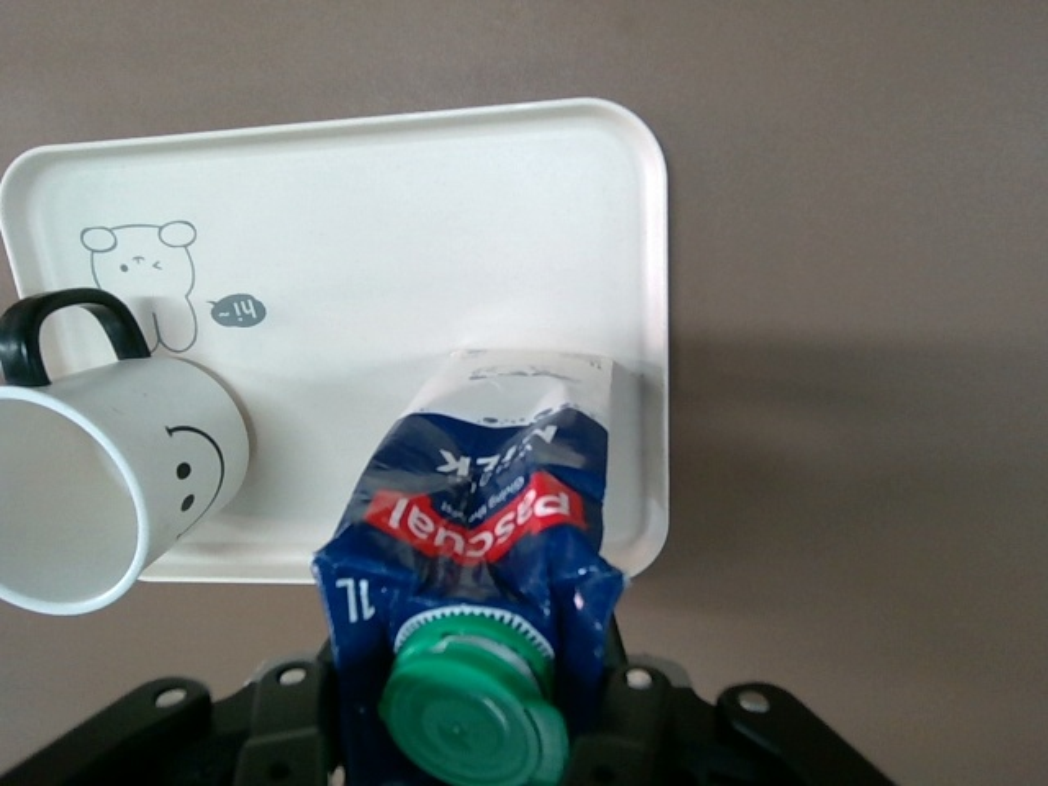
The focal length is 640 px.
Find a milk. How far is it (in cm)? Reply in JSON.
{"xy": [477, 542], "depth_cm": 12.8}
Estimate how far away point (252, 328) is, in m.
0.305
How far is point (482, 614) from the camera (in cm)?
11.2
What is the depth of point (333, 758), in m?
0.117
